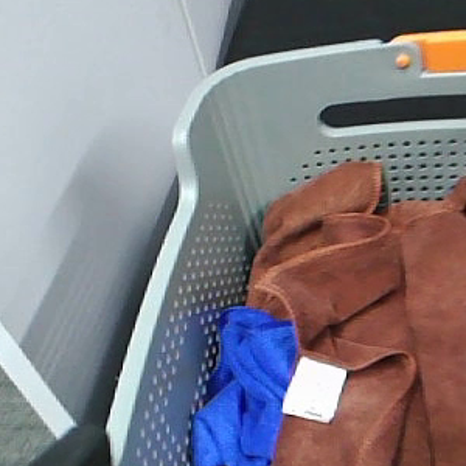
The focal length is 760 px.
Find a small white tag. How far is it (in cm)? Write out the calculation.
Pixel: (312, 392)
Opposite edges: (306, 418), (323, 362)
Size in pixels = √((323 - 306)² + (418 - 362)²) = 59 px
Physical size ≈ 3.1 cm
Distance = focal length × physical size / size in pixels = 760 × 3.1 / 59 = 39.9 cm
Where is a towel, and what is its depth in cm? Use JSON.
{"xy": [410, 407], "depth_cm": 39.9}
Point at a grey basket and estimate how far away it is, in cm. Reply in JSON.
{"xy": [261, 128], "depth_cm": 52.1}
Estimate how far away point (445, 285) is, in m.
0.491
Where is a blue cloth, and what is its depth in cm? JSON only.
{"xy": [236, 407], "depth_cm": 45.0}
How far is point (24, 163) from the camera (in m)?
0.524
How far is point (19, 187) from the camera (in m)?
0.520
